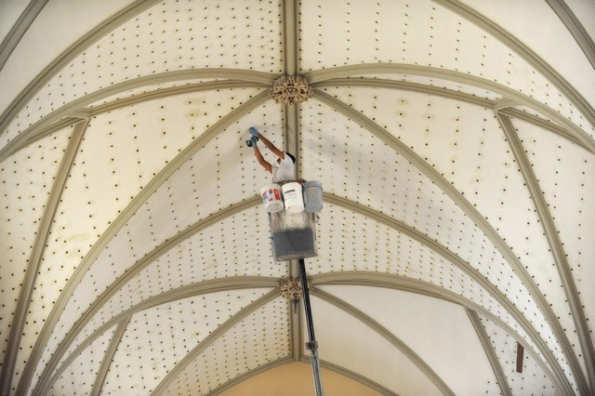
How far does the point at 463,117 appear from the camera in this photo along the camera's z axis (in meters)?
10.9

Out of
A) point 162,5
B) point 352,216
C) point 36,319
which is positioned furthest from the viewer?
point 352,216

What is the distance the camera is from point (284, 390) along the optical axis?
1698 centimetres

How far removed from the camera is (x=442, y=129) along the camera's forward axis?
36.8ft

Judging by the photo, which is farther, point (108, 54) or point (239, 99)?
point (239, 99)

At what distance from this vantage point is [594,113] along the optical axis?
8.22 metres

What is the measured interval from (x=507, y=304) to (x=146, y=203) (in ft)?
19.6

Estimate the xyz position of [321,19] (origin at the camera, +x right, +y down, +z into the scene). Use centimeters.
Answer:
(32, -243, 1009)

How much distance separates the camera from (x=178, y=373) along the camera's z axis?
15.4m

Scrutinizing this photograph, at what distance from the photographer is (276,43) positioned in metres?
10.5

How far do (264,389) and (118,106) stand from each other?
8.87 metres

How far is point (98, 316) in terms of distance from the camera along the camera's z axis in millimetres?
12289

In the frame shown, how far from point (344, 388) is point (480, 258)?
20.2 ft

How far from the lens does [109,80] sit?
9.65 metres

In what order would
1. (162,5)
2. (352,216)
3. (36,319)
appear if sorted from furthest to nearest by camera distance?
(352,216) → (36,319) → (162,5)

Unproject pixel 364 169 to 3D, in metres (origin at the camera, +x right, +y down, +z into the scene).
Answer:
(1.12, -0.47, 12.27)

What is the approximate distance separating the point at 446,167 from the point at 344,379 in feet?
23.6

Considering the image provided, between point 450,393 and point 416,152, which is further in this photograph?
point 450,393

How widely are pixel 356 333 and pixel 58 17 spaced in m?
9.86

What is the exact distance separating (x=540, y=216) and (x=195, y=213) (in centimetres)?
558

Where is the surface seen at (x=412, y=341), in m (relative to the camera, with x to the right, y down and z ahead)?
(2.36, 2.95, 15.16)

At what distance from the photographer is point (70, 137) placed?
10383 millimetres
